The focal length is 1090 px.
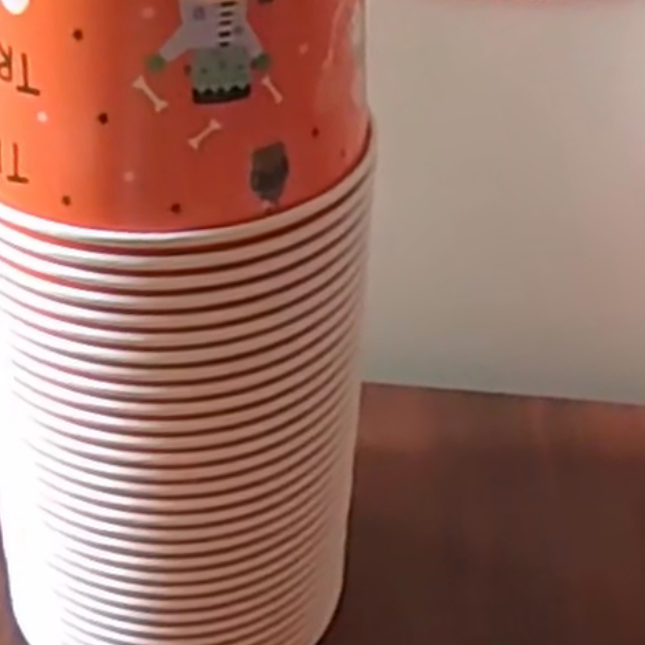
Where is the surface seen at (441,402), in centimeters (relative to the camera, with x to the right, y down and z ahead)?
(6.9, 4.7, 66.1)

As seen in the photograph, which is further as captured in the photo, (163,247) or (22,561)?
(22,561)

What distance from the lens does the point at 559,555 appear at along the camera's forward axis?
0.577 m

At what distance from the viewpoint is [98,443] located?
41.5 centimetres

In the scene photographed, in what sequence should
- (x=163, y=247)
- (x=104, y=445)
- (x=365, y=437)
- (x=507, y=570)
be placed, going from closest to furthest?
(x=163, y=247) < (x=104, y=445) < (x=507, y=570) < (x=365, y=437)

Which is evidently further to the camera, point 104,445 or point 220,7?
point 104,445

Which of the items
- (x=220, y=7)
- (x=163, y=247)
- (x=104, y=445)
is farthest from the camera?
(x=104, y=445)

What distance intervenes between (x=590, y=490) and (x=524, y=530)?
0.175ft

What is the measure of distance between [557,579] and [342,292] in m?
0.221

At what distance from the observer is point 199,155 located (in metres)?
0.341

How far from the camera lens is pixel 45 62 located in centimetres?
32.8

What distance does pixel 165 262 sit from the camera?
1.165ft

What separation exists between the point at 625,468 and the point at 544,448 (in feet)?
0.145

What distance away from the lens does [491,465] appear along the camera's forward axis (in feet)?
2.049

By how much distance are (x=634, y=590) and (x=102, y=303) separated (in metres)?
0.332

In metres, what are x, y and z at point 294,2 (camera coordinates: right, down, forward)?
(-0.009, -0.099, 0.333)

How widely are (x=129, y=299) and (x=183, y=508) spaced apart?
10.8 centimetres

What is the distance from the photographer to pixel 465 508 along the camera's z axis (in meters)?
0.597

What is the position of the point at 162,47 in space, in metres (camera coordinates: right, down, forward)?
(-0.048, -0.082, 0.320)

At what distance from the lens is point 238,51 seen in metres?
0.329

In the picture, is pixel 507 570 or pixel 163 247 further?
pixel 507 570

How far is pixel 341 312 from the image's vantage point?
43.6cm
